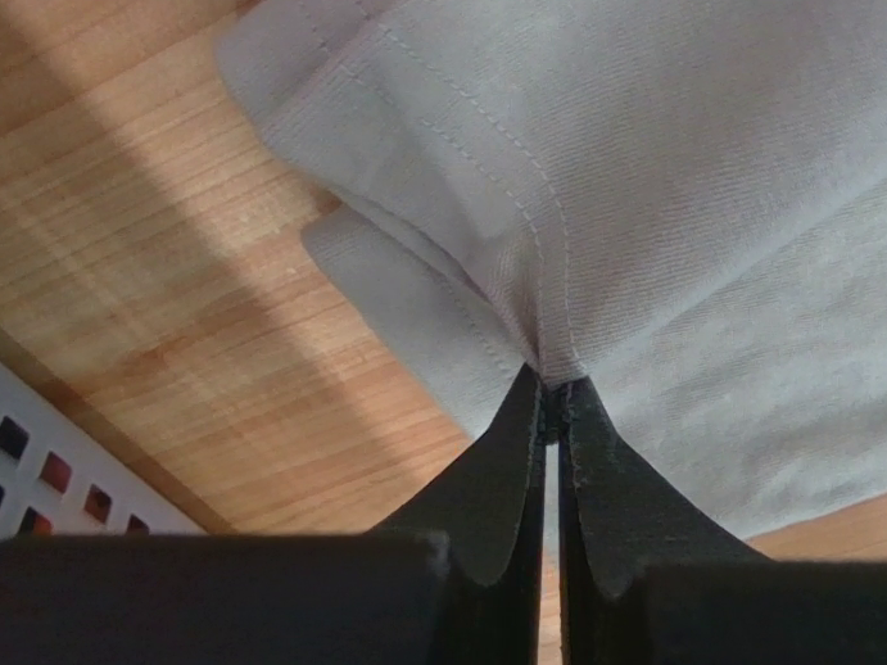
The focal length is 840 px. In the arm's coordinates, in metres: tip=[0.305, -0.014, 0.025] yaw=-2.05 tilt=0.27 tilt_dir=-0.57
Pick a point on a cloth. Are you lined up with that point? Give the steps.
Cloth: pixel (823, 116)
Where the gripper would land: (553, 343)
Gap right in the image ≈ 0.043 m
Gap up in the image ≈ 0.045 m
Image right, in the arm's axes = (cos(yaw), sin(yaw)) = (cos(-2.05), sin(-2.05)) = (-0.461, -0.887)
Image up, in the arm's axes = (-sin(yaw), cos(yaw)) = (0.887, -0.461)
Move = gap right × image right + gap up × image up = 0.043 × (-0.461, -0.887) + 0.045 × (0.887, -0.461) = (0.020, -0.059) m
Target = tip + move = (0.305, -0.014) + (0.020, -0.059) = (0.325, -0.073) m
Length of the move = √(0.020² + (-0.059)²) = 0.062 m
Lined up (within 0.02 m)? 0.062 ≥ 0.02, so no
